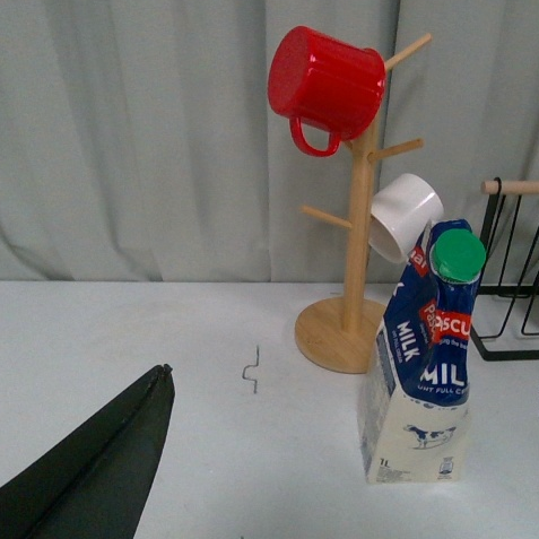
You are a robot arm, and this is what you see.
Fingers open to 2.4 in. Is the green cap @ <459, 251> narrow enough for them?
Options: No | Yes
Yes
If someone dragged the cup to the green cap @ <459, 251>, would that drag bring the object closer to the camera or farther from it?
Options: closer | farther
closer
Holding the camera still, in which sideways direction must the cup be moved to be centred in the image?
Options: left | right
left
Which way, right or left, should the green cap @ <459, 251> be shifted to be centred horizontally in the image?
Options: right | left
left
